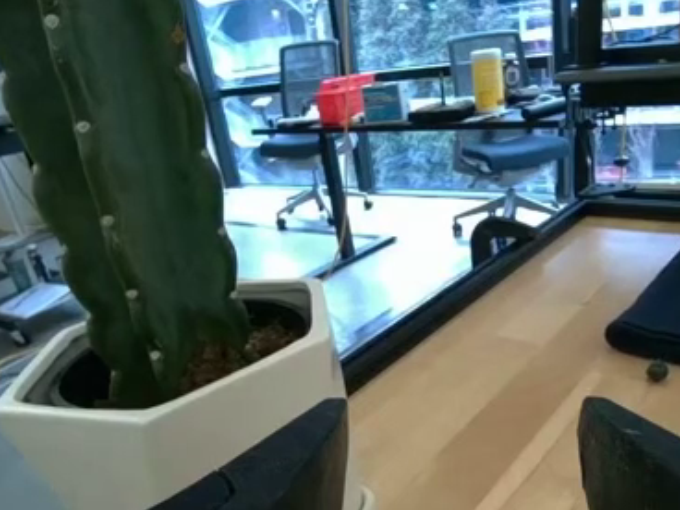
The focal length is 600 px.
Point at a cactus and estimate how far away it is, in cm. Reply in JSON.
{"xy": [85, 41], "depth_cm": 19.3}
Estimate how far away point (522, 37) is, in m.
2.76
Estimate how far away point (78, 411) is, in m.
0.21
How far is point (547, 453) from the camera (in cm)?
37.5
